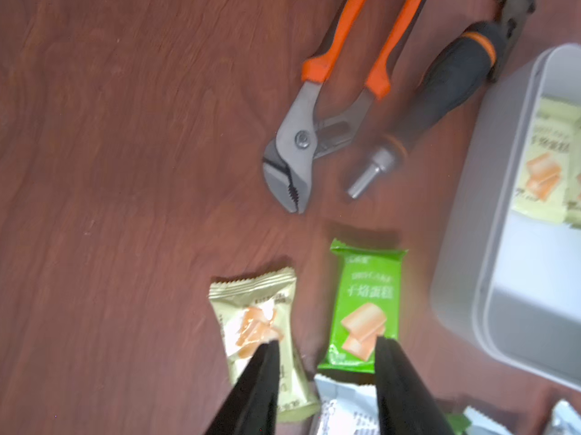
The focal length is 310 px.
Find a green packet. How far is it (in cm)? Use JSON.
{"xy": [368, 293], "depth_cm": 19.2}
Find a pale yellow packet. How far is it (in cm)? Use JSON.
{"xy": [541, 187], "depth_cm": 21.5}
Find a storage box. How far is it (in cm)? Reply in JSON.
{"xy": [547, 302], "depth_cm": 22.4}
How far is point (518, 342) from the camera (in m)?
0.22
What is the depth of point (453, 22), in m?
0.24
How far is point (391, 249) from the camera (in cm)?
21.5
